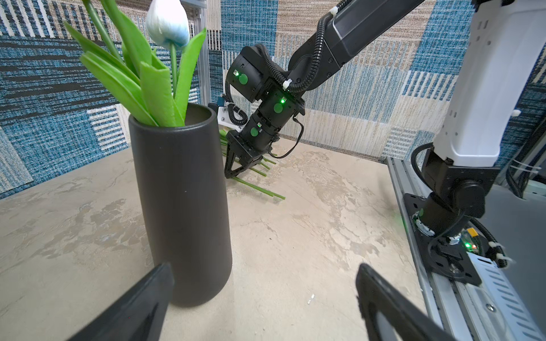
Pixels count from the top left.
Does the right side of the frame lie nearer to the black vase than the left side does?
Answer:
no
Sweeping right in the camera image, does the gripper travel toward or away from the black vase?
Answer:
away from
